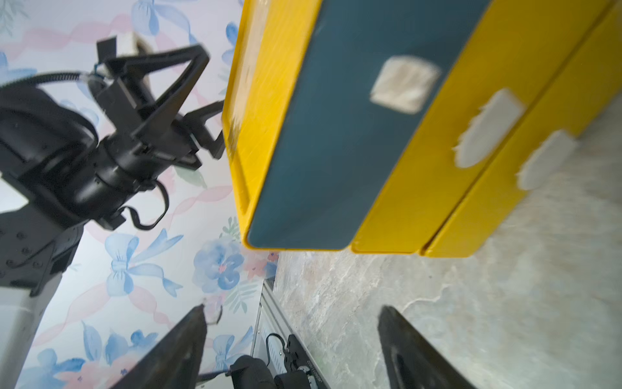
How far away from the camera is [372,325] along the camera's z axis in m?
0.308

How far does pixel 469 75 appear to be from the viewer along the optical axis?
96mm

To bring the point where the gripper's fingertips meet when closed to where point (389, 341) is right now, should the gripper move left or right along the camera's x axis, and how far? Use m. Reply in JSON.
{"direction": "right", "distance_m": 0.034}

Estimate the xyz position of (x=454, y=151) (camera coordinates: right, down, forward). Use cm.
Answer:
(8.7, -2.3, 12.3)

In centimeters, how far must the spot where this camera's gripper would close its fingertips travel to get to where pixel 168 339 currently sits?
5.0

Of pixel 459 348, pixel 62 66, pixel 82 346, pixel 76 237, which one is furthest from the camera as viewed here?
pixel 82 346

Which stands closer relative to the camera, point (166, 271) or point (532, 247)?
point (532, 247)

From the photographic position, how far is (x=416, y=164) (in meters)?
0.122

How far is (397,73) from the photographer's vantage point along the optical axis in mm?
82

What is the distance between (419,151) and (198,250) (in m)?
0.613

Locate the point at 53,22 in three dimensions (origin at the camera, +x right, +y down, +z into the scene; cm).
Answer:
(-49.6, -32.4, 43.7)

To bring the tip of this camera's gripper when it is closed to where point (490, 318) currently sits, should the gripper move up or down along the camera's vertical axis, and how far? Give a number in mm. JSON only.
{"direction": "down", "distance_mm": 54}

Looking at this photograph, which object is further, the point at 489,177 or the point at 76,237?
the point at 76,237

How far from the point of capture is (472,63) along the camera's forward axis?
0.303 feet

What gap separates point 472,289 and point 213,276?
23.80 inches

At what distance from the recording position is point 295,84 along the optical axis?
0.261 ft

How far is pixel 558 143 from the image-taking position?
5.43 inches

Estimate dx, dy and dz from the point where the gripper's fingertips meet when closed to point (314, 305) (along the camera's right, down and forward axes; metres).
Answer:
(0.027, 0.156, 0.341)

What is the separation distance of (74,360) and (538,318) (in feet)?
2.927

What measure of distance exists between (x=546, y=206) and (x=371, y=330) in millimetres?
237

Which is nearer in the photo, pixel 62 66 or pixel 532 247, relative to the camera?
pixel 532 247

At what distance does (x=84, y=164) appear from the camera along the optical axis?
21.8 cm

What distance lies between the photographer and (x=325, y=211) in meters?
0.120

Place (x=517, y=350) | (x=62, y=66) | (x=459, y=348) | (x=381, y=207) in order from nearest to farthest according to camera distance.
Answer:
(x=381, y=207)
(x=517, y=350)
(x=459, y=348)
(x=62, y=66)

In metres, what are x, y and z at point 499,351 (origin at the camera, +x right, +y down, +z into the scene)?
(0.174, 0.127, 0.189)

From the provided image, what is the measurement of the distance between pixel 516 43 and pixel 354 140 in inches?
3.16

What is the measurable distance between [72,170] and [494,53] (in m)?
0.341
